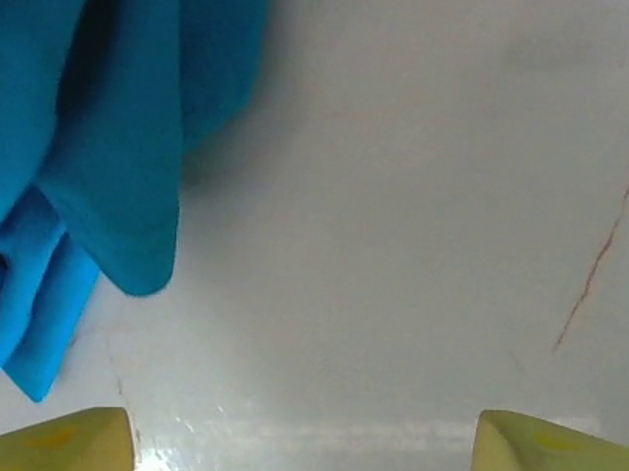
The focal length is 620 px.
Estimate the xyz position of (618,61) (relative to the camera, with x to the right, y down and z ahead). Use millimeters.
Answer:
(62, -35, 125)

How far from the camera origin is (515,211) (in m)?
0.138

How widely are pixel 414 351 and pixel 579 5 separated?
0.086m

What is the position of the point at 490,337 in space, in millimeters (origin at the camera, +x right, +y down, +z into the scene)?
(41, 24, 146)

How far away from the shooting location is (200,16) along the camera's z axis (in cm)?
13.1

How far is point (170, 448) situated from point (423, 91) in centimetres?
12.5

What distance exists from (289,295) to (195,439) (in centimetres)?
5.5

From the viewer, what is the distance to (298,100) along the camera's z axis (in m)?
0.147

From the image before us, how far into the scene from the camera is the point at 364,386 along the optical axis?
0.519 feet

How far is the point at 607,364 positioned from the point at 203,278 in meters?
0.100

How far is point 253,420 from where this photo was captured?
170 mm

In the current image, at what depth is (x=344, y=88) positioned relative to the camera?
5.62 inches

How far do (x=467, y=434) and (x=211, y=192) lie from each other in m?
0.088

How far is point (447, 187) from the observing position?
5.55 inches

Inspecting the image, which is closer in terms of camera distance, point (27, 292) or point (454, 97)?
point (454, 97)

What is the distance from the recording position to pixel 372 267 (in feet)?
0.494

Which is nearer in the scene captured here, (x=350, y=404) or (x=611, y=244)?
(x=611, y=244)

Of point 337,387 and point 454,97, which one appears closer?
point 454,97

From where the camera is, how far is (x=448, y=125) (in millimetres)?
138

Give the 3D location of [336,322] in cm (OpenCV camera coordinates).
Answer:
(0.5, 2.2, 15.7)

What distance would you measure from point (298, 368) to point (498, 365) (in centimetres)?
5.0
